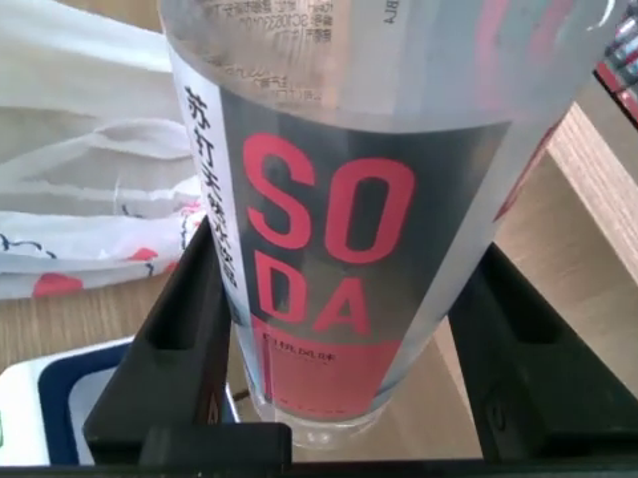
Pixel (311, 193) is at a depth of 6 cm.
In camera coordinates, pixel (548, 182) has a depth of 40 cm.
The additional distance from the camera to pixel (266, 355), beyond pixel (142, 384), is 3 cm.
